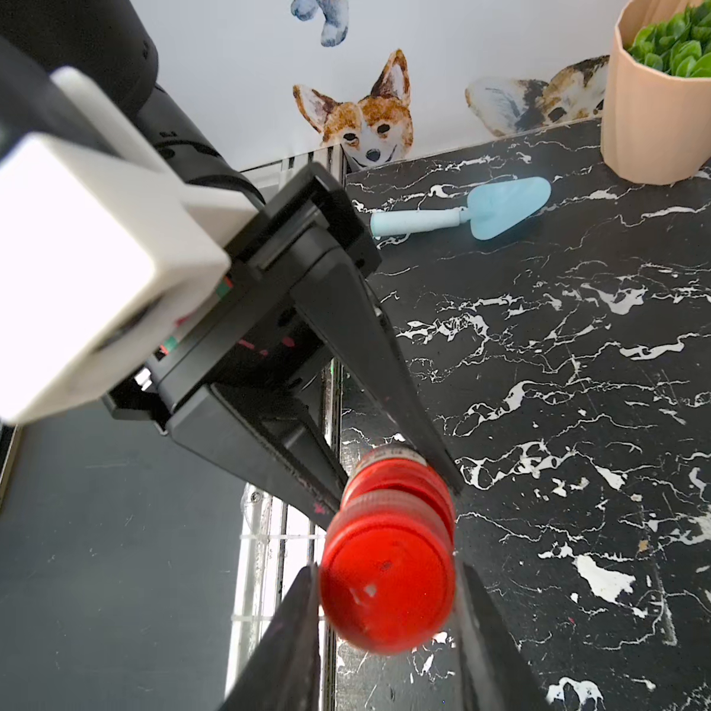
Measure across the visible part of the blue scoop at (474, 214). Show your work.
True size ≈ 17.1 cm
Edges: (393, 235), (548, 196)
Apparent size = √((548 − 393)² + (235 − 196)²) = 160 px
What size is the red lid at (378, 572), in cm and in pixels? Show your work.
True size ≈ 3.1 cm
Edges: (320, 572), (454, 572)
Apparent size = 454 − 320 = 134 px
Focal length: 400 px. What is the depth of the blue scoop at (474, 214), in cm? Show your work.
Depth = focal length × true size ÷ apparent size = 400 × 17.1 ÷ 160 = 42.8 cm
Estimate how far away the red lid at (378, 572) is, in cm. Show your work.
Depth = focal length × true size ÷ apparent size = 400 × 3.1 ÷ 134 = 9.3 cm
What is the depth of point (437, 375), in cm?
40.3
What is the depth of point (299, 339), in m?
0.151
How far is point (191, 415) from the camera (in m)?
0.120
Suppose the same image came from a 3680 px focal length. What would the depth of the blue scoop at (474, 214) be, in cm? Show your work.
Depth = focal length × true size ÷ apparent size = 3680 × 17.1 ÷ 160 = 393.3 cm
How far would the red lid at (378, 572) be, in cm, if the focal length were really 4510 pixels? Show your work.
Depth = focal length × true size ÷ apparent size = 4510 × 3.1 ÷ 134 = 104.3 cm
